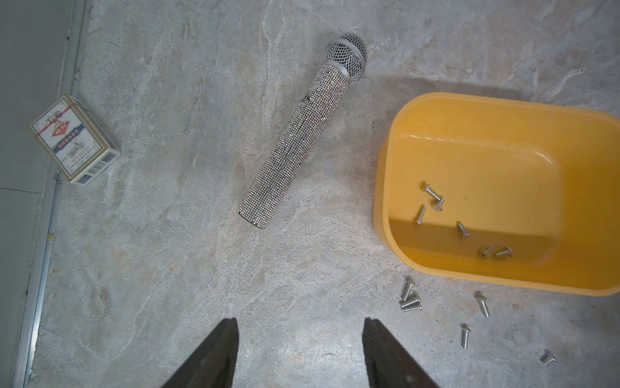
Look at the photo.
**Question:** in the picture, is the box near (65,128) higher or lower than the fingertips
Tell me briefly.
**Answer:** The box near (65,128) is higher in the picture.

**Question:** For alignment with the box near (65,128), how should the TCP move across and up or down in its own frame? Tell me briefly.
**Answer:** The gripper should go 0.279 m left and 0.047 m up.

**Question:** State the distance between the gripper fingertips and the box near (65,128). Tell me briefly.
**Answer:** 0.348 m in a straight line.

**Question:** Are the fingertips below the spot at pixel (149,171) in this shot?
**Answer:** Yes.

